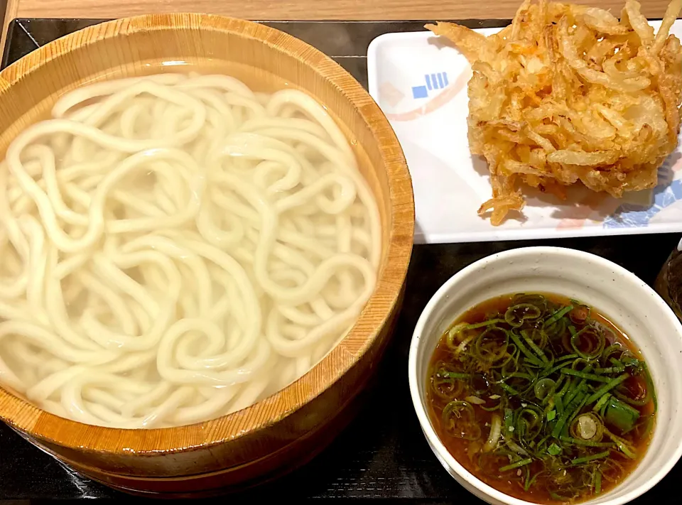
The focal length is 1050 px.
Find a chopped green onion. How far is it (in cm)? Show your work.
Pixel: (607, 388)
Edges: (585, 402), (628, 373)
Size in pixels = √((628 - 585)² + (402 - 373)²) = 52 px
Physical size ≈ 2.4 cm
Depth = focal length · physical size / size in pixels = 1050 · 2.4 / 52 = 48.5 cm
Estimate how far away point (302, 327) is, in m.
0.47
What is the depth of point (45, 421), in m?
0.41
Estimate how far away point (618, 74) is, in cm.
55.2
